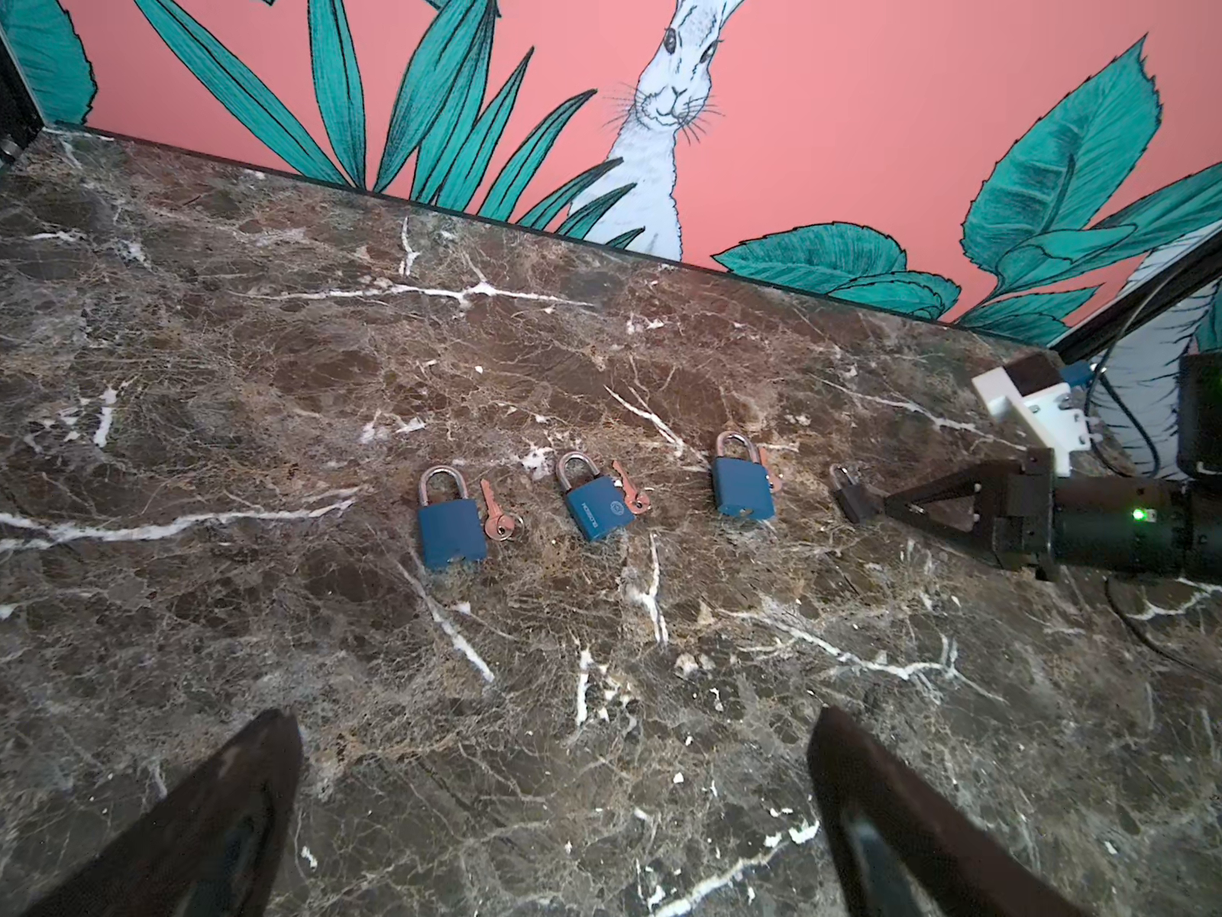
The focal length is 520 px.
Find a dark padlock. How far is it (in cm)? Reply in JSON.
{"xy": [452, 536], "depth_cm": 31.5}
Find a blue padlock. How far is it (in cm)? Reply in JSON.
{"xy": [599, 504], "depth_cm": 35.2}
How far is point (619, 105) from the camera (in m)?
0.458
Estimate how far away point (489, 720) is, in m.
0.281
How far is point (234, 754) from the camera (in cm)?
7.9
